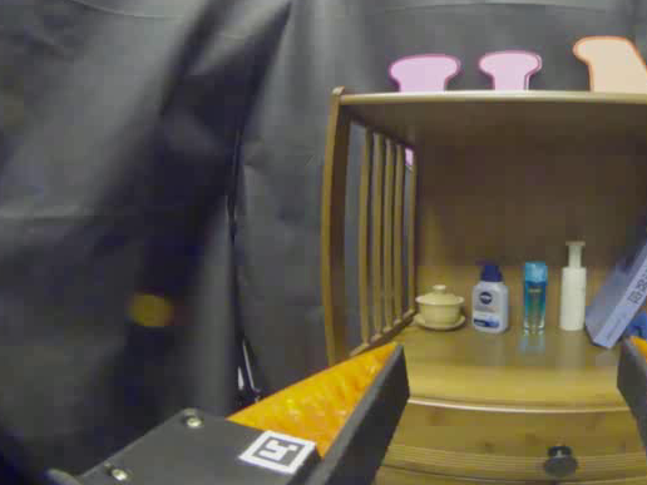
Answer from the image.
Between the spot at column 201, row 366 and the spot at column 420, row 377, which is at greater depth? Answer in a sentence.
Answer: The spot at column 201, row 366 is further.
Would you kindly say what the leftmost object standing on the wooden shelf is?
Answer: A lidded cup on a saucer
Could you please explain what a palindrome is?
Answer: A palindrome is a word or phrase that reads the same forwards and backwards.
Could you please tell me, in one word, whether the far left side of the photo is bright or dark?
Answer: Dark
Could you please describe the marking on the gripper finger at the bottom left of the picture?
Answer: A black and white square tag
